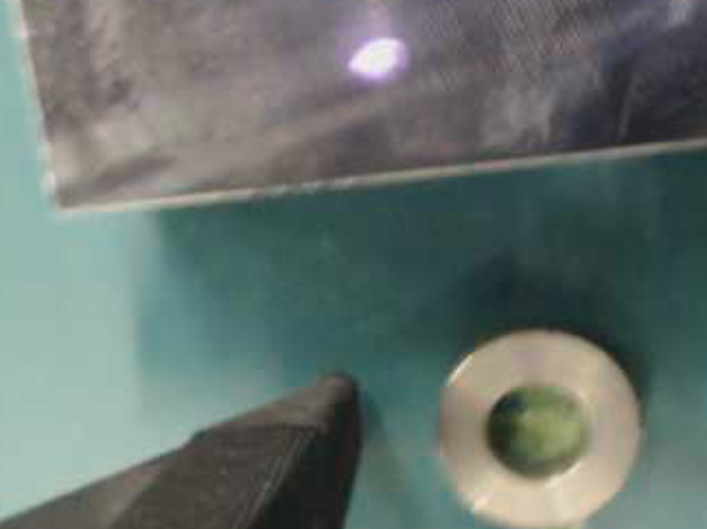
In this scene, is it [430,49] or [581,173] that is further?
[581,173]

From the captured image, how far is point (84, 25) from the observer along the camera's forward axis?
142mm

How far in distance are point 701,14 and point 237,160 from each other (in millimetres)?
48

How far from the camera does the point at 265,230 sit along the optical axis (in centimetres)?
17.0

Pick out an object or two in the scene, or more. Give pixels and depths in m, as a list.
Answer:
- dark base plate [651, 46]: 0.138 m
- small silver metal washer [539, 429]: 0.171 m

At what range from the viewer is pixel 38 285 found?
17.5 centimetres

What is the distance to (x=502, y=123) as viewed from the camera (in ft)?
0.462

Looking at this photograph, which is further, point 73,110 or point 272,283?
point 272,283

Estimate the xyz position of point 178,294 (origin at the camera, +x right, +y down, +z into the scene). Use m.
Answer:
(-0.021, 0.004, 0.173)

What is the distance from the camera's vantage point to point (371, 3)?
14.0 centimetres

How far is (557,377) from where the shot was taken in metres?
0.164

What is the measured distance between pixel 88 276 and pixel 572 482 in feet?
0.206

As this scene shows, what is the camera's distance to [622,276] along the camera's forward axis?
0.166m

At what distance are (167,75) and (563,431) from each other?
0.064m

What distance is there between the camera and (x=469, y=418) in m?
0.166

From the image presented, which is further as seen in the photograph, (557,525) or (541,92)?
(557,525)

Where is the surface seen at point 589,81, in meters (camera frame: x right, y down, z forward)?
(0.023, -0.018, 0.139)
